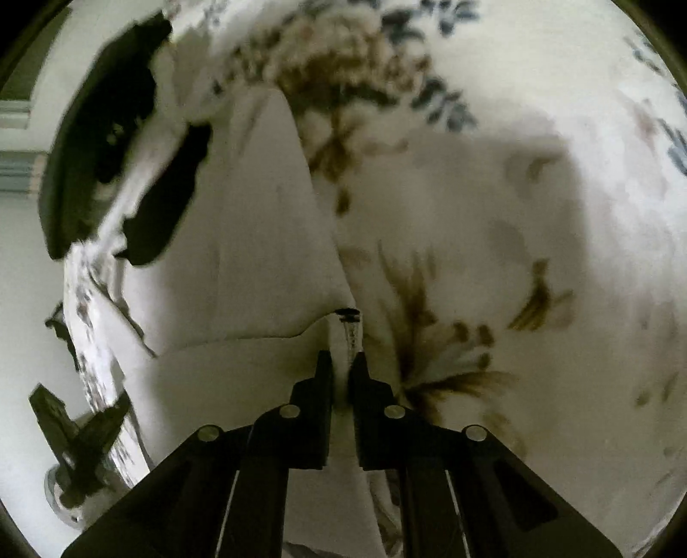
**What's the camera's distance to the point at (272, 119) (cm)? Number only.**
14.4

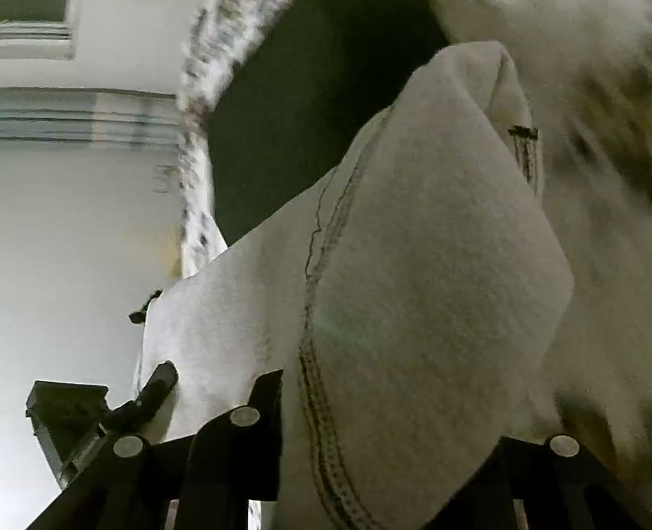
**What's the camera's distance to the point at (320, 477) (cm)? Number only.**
7.3

